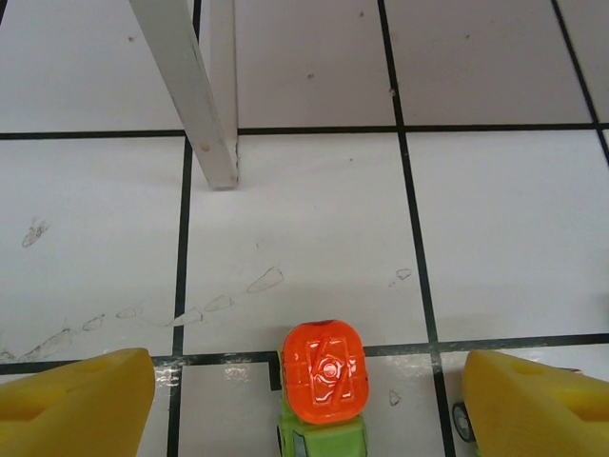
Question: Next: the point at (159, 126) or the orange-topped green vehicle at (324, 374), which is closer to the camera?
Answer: The orange-topped green vehicle at (324, 374) is in front.

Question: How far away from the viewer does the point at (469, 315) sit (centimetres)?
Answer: About 15.3 centimetres.

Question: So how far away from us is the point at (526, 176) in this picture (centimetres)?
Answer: Roughly 17.5 centimetres from the viewpoint.

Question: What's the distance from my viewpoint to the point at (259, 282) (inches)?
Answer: The point at (259, 282) sits about 6.1 inches away.

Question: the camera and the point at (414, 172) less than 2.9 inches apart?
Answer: no

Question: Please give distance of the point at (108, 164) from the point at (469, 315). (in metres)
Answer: ~0.169 metres

